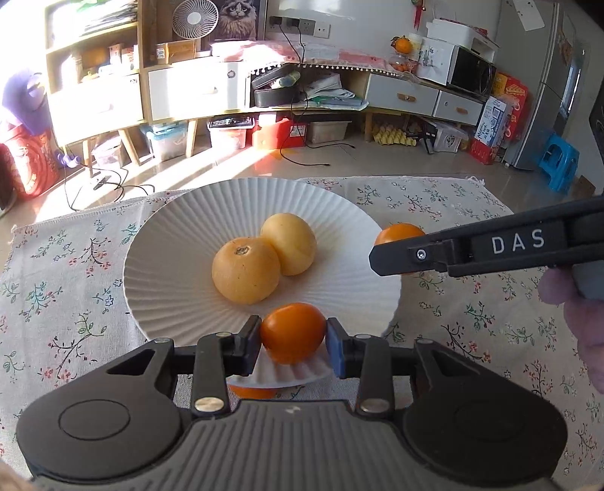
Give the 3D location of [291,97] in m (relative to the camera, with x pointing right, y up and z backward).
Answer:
(-0.004, 0.646, -0.996)

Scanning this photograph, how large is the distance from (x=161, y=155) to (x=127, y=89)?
342mm

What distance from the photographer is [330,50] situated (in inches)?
37.43

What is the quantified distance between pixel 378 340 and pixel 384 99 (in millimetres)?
1347

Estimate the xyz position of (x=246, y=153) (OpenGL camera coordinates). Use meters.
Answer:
(-0.195, 0.441, -1.114)

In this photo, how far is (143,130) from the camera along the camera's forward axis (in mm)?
960

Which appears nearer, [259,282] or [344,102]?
[259,282]

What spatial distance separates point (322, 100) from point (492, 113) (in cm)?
118.3

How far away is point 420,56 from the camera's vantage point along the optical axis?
3.837 ft

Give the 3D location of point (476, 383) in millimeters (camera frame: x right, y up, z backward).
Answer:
(51, -34, -60)

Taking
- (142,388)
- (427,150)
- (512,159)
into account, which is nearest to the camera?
(142,388)

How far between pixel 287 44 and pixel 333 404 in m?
1.22

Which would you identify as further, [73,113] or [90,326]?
[73,113]

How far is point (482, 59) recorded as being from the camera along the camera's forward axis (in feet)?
3.33

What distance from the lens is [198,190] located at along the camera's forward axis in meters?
0.26

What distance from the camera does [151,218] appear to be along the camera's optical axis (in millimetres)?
221

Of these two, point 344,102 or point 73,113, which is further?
point 344,102

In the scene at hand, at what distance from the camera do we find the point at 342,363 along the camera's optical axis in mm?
100

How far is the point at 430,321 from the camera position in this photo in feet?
0.71

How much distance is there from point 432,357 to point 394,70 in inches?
55.15

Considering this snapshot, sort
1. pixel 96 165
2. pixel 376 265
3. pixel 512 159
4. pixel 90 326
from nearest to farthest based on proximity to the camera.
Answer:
pixel 376 265, pixel 90 326, pixel 96 165, pixel 512 159

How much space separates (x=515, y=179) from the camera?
1459 millimetres

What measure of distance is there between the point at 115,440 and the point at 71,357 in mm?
178
